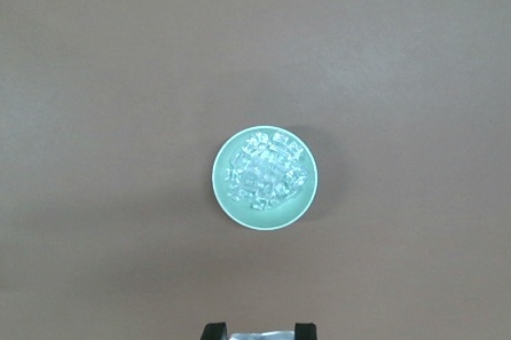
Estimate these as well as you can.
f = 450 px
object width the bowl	14 cm
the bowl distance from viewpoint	59 cm
